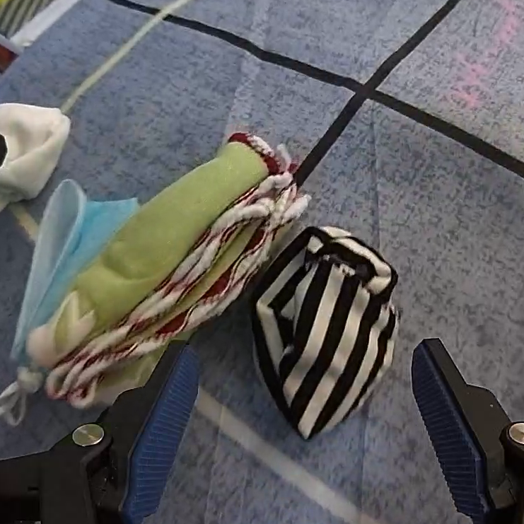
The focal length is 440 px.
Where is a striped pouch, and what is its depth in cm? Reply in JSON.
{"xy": [329, 327], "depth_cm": 14.0}
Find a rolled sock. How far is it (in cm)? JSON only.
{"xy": [25, 150], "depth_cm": 18.9}
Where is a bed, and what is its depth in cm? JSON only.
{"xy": [481, 51], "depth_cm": 21.5}
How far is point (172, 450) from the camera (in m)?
0.090
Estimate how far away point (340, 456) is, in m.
0.144
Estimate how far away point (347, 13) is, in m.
0.238
